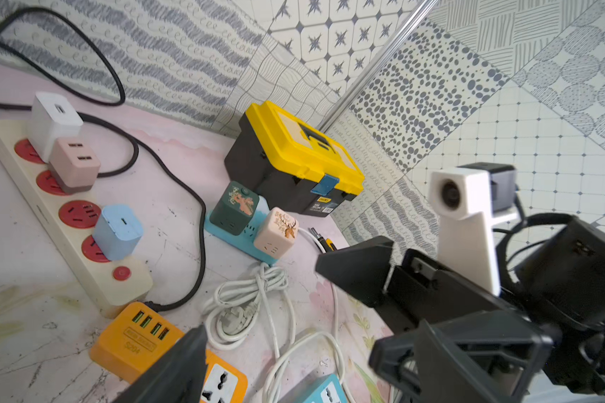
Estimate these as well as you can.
Closer to the TCP: the orange strip at x=135, y=341 or the pink plug at x=73, y=164? orange strip
Do I correct left or right to get aligned with the blue plug at x=117, y=233? left
Move the end effector until it points at the white plug at x=53, y=123 — how far in each direction, sideways and vertical in cm? 27.1 left, then 4.7 up
Operator question: is the cream power strip at x=135, y=286 to the gripper's left in this view? Answer yes or no. Yes.
If the end effector travels 10 cm straight along where it's pointed, does it stop short of the white plug at x=53, y=123? Answer yes or no. Yes.
How much further along its pointing direction must the tool tip go to reach the level of the blue plug at x=117, y=233 in cm? 14.4
